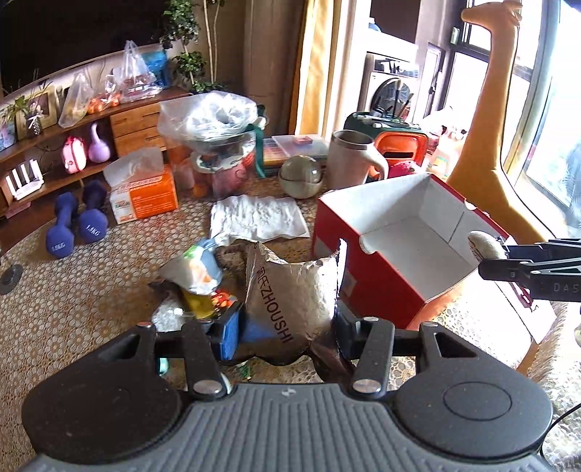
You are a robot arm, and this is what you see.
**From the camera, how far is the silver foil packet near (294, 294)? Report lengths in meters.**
0.132 m

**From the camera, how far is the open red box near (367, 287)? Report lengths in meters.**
0.329 m

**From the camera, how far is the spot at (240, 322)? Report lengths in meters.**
0.132 m

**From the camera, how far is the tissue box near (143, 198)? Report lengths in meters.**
0.454 m

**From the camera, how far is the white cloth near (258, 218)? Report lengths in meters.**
0.501 m

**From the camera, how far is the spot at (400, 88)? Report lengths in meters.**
1.782 m

